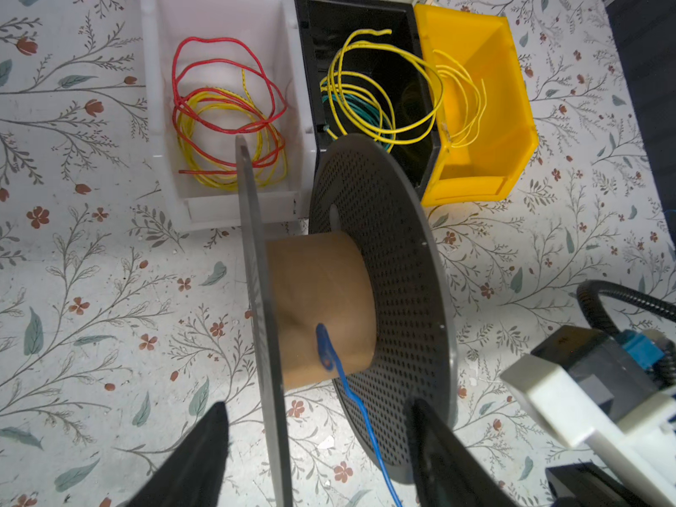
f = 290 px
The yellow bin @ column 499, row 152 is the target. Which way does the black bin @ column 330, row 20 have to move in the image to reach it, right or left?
Right.

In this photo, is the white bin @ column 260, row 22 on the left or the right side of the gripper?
Left.

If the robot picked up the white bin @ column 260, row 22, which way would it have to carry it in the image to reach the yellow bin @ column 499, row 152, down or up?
Down.

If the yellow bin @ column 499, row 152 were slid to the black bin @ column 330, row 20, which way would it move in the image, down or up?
Up.

